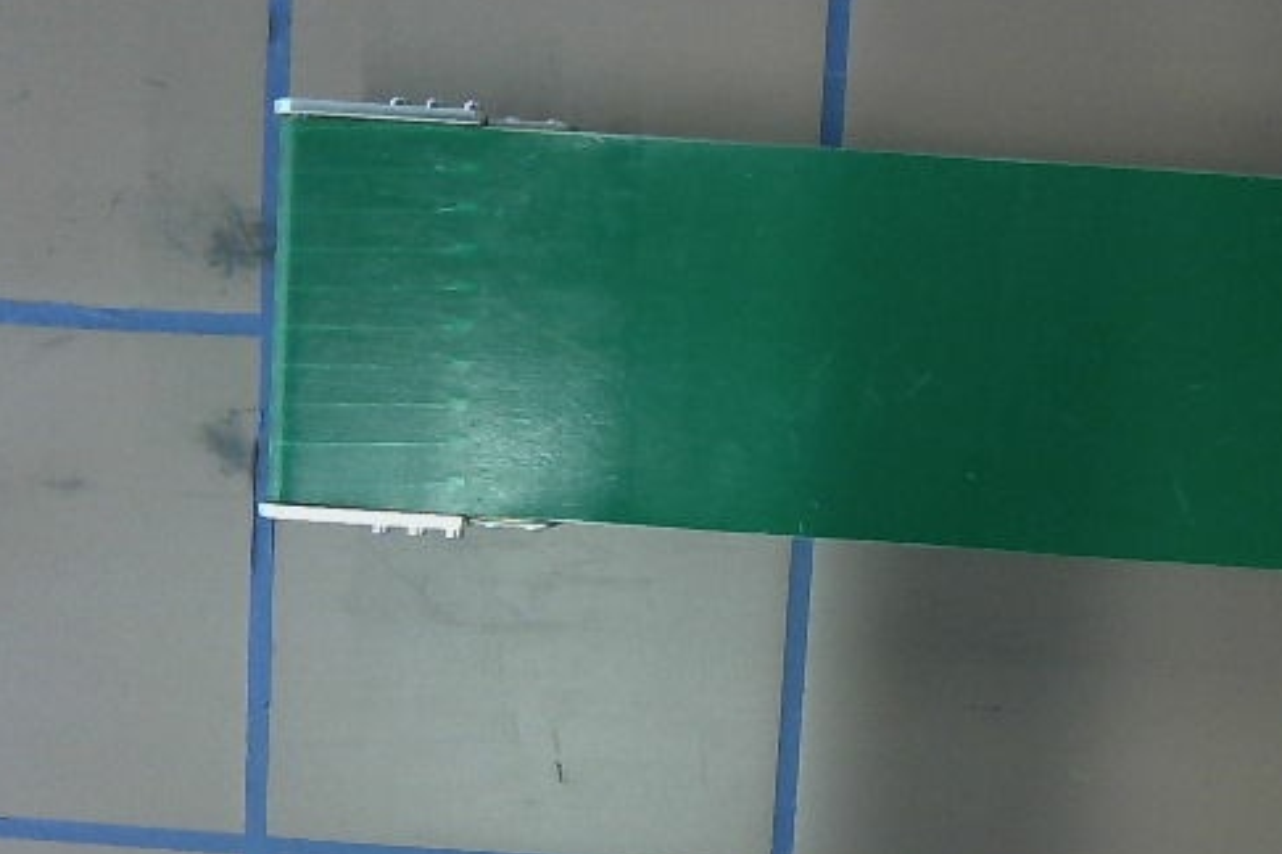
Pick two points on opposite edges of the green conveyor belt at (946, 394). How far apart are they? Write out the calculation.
Physical size ≈ 14.6 cm
Edges: (937, 543), (961, 159)
Apparent size = √((961 − 937)² + (543 − 159)²) = 385 px
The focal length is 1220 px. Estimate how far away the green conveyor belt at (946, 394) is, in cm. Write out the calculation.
Distance = focal length × physical size ÷ apparent size = 1220 × 14.6 ÷ 385 = 46.3 cm
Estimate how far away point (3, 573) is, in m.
0.551
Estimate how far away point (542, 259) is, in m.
0.467
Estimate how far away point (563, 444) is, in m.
0.472
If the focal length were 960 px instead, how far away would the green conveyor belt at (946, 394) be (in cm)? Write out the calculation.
Distance = focal length × physical size ÷ apparent size = 960 × 14.6 ÷ 385 = 36.4 cm
